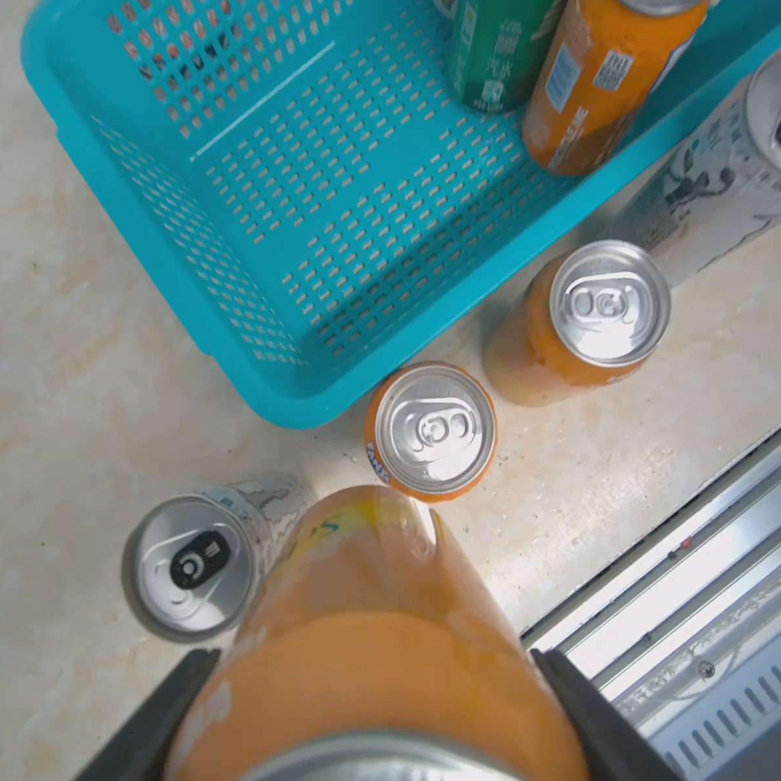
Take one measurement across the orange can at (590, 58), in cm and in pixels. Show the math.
Actual span ≈ 5.8 cm
Endpoints: (556, 33), (646, 98)
Span in the image = √((646 - 556)² + (98 - 33)²) = 111 px
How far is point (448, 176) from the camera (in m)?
0.318
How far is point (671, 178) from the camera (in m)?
0.209
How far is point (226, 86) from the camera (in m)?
0.306
